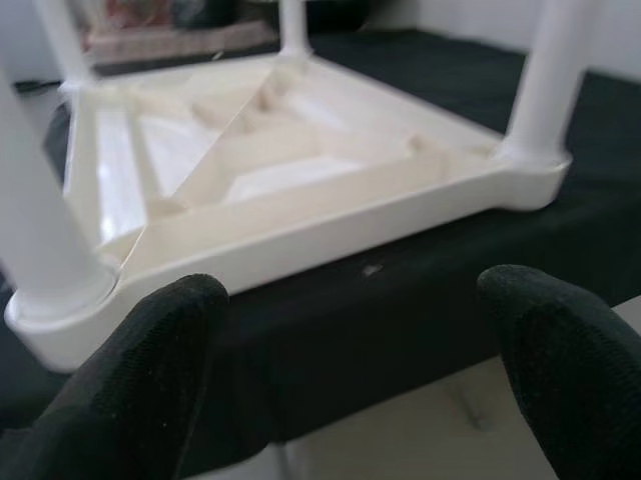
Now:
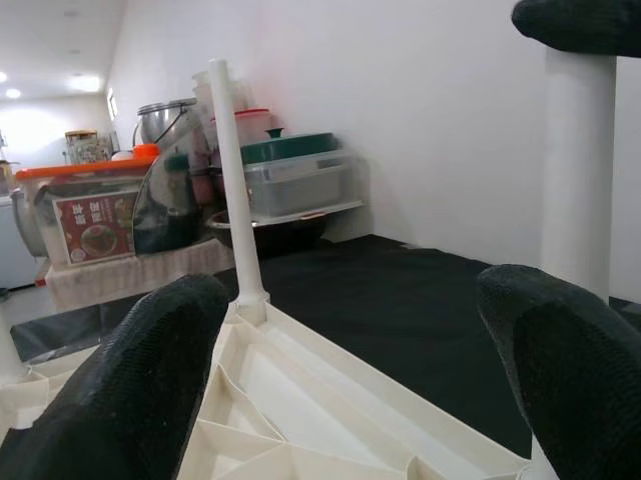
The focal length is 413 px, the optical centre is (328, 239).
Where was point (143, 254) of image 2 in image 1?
[181, 28]
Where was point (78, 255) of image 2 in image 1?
[117, 21]
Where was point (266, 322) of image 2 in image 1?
[306, 72]
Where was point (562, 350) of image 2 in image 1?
on the gripper
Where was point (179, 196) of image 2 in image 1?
out of view
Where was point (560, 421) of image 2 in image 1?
on the gripper
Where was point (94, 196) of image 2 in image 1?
out of view
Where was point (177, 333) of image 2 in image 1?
on the gripper
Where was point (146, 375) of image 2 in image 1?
on the gripper
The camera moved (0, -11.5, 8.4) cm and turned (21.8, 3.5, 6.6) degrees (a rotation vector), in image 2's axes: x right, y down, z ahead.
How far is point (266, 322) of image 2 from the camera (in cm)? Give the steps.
Same point in image 1: (306, 72)
Lens distortion: small
With the camera's turn undone = (306, 72) rotated by (-21.8, -3.5, -6.6) degrees = (274, 241)
Parallax in y = 241 - 322 = -81 px
Pixels from centre = 241 - 239 = 2 px
Depth = (focal length * move down - pixels from centre * move ahead) / parallax = (413 * (-11.5) - 2 * 8.4) / (-81) = (-4749.5 - 16.8) / (-81) = -4766.3 / (-81) = 58.8 cm
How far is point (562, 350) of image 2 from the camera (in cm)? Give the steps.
Same point in image 1: it moves with the camera, so can't triangulate
Depth by eye ≈ 7.3 cm
